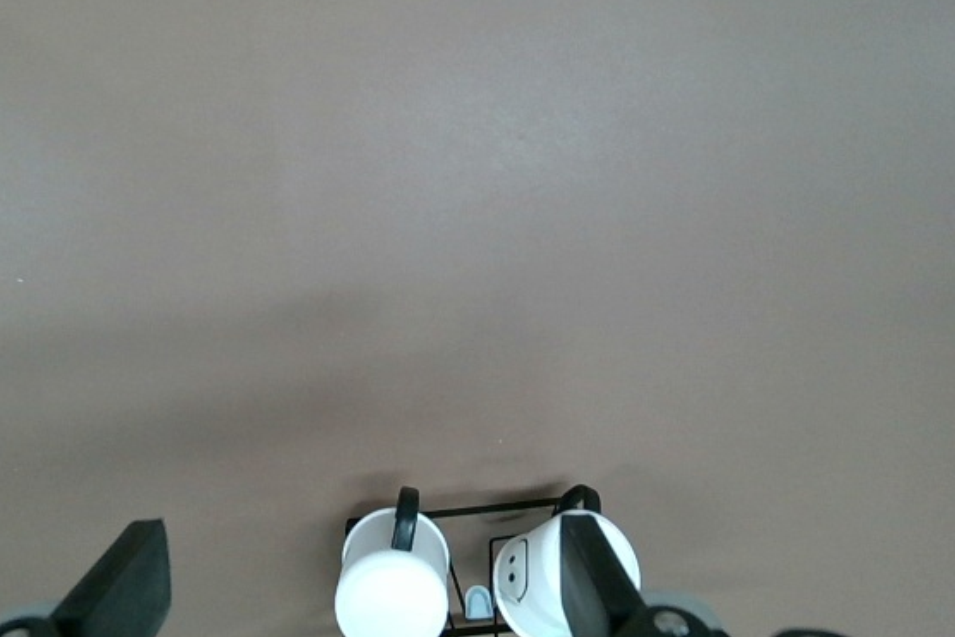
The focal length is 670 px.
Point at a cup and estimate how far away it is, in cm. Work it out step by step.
Location: (395, 558)
Edge pixels: (343, 572), (446, 576)
Span in the image = √((446 - 343)² + (576 - 572)²) = 103 px
Physical span ≈ 8.0 cm
Distance from the camera = focal length × physical span / span in the image = 670 × 8.0 / 103 = 52.0 cm
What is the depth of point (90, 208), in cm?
60.5
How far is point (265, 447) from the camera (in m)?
0.638
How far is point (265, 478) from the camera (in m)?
0.642
